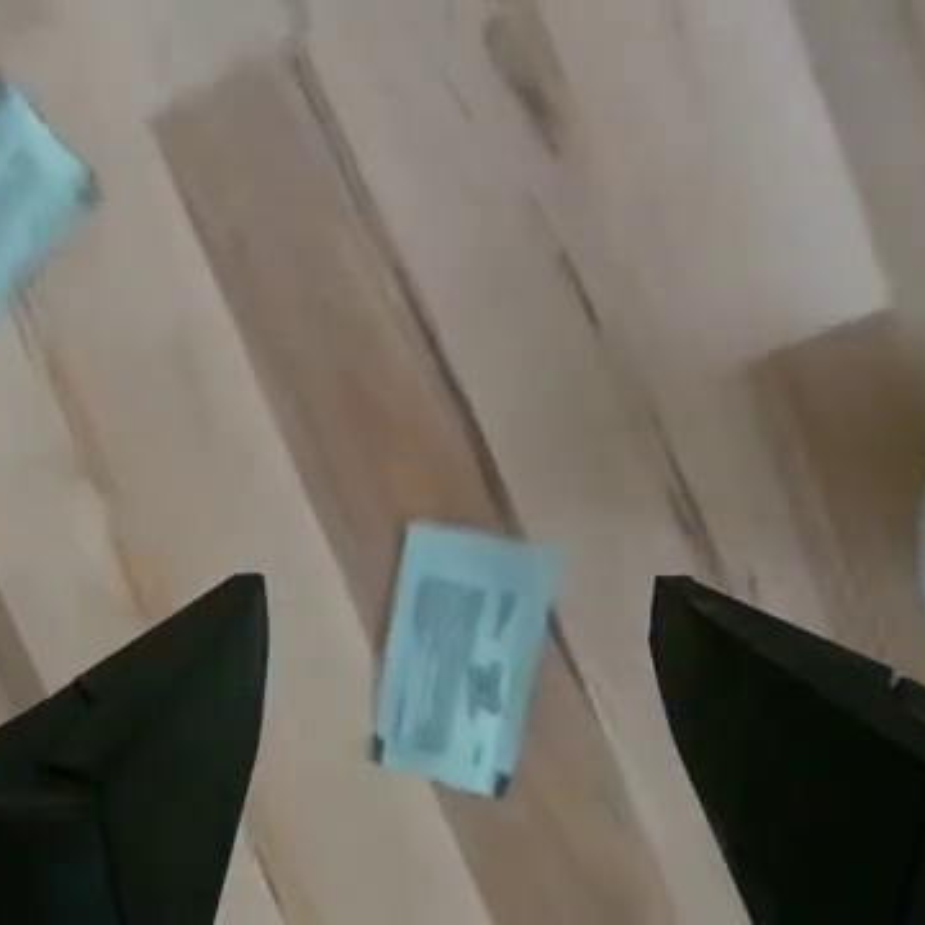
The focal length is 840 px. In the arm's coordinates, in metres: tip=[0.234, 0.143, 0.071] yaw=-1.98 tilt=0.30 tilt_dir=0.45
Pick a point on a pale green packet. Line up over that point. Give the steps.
Pale green packet: at (476, 587)
Going straight down, the gripper lands at: (522, 493)
Error right in the picture ≈ -0.009 m
Error up in the picture ≈ -0.021 m
Picture right, in the arm's axes = (cos(yaw), sin(yaw)) = (cos(-1.98), sin(-1.98)) = (-0.398, -0.917)
Picture up, in the arm's axes = (-sin(yaw), cos(yaw)) = (0.917, -0.398)
Move = error right × picture right + error up × picture up = -0.009 × (-0.398, -0.917) + (-0.021) × (0.917, -0.398) = (-0.016, 0.017) m
Target = tip + move = (0.234, 0.143) + (-0.016, 0.017) = (0.218, 0.160) m
Length of the move = √((-0.016)² + 0.017²) = 0.023 m
Lined up before the move (within 0.02 m)? 0.023 ≥ 0.02, so no
